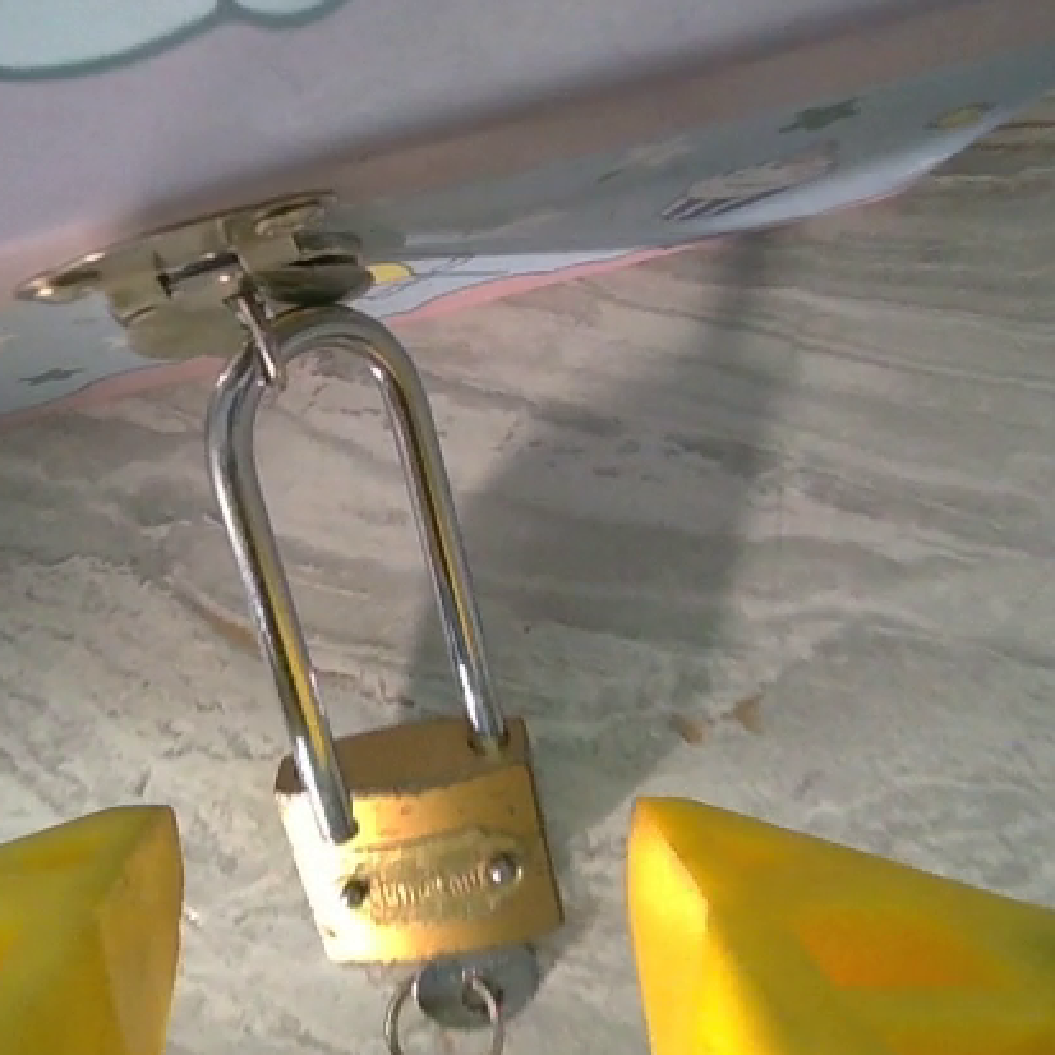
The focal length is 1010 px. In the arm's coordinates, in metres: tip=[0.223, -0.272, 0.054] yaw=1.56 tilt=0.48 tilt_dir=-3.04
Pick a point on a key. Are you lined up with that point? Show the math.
Key: at (453, 1012)
Where the gripper would land: (407, 799)
Gap right in the image ≈ 0.005 m
Gap up in the image ≈ -0.034 m
Image right, in the arm's axes = (cos(yaw), sin(yaw)) = (cos(1.56), sin(1.56)) = (0.011, 1.000)
Image up, in the arm's axes = (-sin(yaw), cos(yaw)) = (-1.000, 0.011)
Move = gap right × image right + gap up × image up = 0.005 × (0.011, 1.000) + (-0.034) × (-1.000, 0.011) = (0.034, 0.005) m
Goal = tip + move = (0.223, -0.272) + (0.034, 0.005) = (0.257, -0.267) m
Distance to move = √(0.034² + 0.005²) = 0.034 m
Lined up (within 0.02 m)? 0.034 ≥ 0.02, so no
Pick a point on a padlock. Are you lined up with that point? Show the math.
Padlock: at (422, 849)
Where the gripper would land: (407, 799)
Gap right in the image ≈ 0.002 m
Gap up in the image ≈ -0.006 m
Image right, in the arm's axes = (cos(yaw), sin(yaw)) = (cos(1.56), sin(1.56)) = (0.011, 1.000)
Image up, in the arm's axes = (-sin(yaw), cos(yaw)) = (-1.000, 0.011)
Move = gap right × image right + gap up × image up = 0.002 × (0.011, 1.000) + (-0.006) × (-1.000, 0.011) = (0.006, 0.002) m
Goal = tip + move = (0.223, -0.272) + (0.006, 0.002) = (0.229, -0.270) m
Distance to move = √(0.006² + 0.002²) = 0.006 m
Lined up (within 0.02 m)? 0.006 < 0.02, so yes
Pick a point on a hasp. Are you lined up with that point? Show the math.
Hasp: at (223, 279)
Where the gripper would land: (407, 799)
Gap right in the image ≈ -0.013 m
Gap up in the image ≈ 0.050 m
Image right, in the arm's axes = (cos(yaw), sin(yaw)) = (cos(1.56), sin(1.56)) = (0.011, 1.000)
Image up, in the arm's axes = (-sin(yaw), cos(yaw)) = (-1.000, 0.011)
Move = gap right × image right + gap up × image up = -0.013 × (0.011, 1.000) + 0.050 × (-1.000, 0.011) = (-0.050, -0.012) m
Goal = tip + move = (0.223, -0.272) + (-0.050, -0.012) = (0.173, -0.284) m
Distance to move = √((-0.050)² + (-0.012)²) = 0.051 m
Lined up (within 0.02 m)? 0.051 ≥ 0.02, so no
